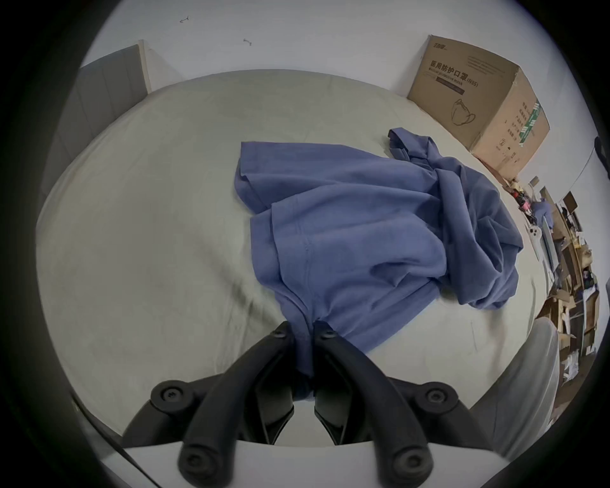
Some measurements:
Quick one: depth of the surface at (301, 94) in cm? Approximately 34.9 cm.
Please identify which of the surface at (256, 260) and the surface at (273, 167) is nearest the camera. I'd say the surface at (256, 260).
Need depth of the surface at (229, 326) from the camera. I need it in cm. Its depth is about 10.9 cm.
